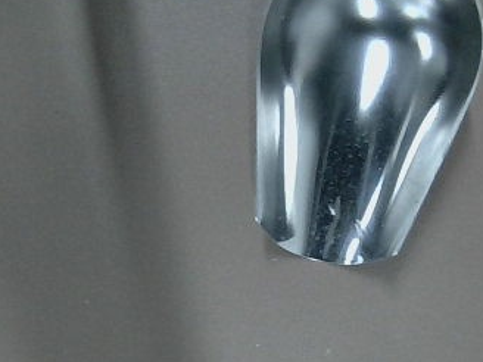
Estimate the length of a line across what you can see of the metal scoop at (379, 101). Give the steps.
True size: about 9.3 cm
Endpoints: (259, 68), (459, 123)
Size in pixels = sqrt((459 - 259)^2 + (123 - 68)^2) = 207 px
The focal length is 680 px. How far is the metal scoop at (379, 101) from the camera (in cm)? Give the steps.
Depth = focal length * true size / size in pixels = 680 * 9.3 / 207 = 30.6 cm
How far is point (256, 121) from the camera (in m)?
0.335
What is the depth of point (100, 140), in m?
0.339
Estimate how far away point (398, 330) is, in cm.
34.0
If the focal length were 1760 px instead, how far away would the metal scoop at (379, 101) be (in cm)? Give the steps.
Depth = focal length * true size / size in pixels = 1760 * 9.3 / 207 = 79.1 cm
